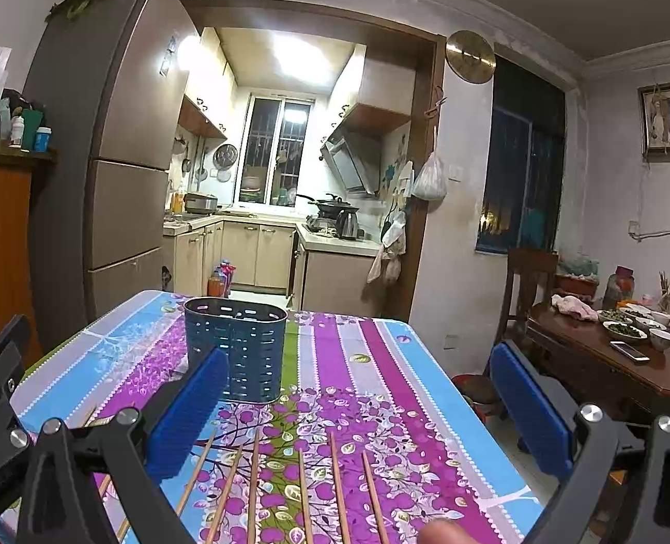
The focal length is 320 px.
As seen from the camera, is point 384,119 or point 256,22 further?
point 384,119

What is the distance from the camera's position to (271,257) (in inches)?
126.30

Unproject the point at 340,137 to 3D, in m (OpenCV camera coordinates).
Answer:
(0.031, -1.079, 2.397)

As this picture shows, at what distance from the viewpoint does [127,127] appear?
2.758ft

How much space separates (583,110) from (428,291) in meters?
1.920

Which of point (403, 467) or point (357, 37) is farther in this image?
point (357, 37)

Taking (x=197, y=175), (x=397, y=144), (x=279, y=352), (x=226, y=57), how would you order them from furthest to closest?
(x=197, y=175)
(x=226, y=57)
(x=397, y=144)
(x=279, y=352)

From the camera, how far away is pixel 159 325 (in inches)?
24.82

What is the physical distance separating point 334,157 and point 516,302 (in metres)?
2.095

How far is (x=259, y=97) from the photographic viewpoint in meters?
3.311

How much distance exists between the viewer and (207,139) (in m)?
3.211

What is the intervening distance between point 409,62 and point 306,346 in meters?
1.866

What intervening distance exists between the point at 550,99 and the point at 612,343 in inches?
76.81

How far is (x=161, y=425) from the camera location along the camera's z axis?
69mm

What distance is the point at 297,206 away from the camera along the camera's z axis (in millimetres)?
3705

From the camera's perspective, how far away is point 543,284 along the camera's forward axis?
176.8 cm

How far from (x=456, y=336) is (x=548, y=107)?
1.799 m

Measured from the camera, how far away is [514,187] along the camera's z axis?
1.759 meters

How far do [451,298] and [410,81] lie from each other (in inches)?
54.02

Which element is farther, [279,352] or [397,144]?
[397,144]

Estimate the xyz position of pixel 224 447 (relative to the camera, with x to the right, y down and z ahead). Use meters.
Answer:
(-0.143, 0.222, 0.341)

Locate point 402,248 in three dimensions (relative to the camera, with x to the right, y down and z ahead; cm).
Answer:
(36.4, -12.8, 168.8)

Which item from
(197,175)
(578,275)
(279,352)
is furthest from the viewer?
(197,175)
